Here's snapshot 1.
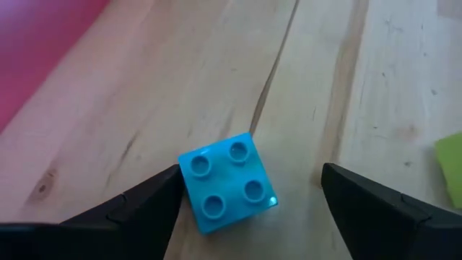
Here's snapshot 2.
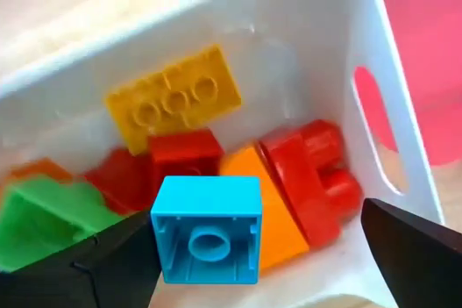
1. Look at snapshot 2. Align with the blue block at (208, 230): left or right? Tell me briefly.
Left, no doubt.
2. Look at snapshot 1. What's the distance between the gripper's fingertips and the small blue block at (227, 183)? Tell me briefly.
2.4 centimeters away.
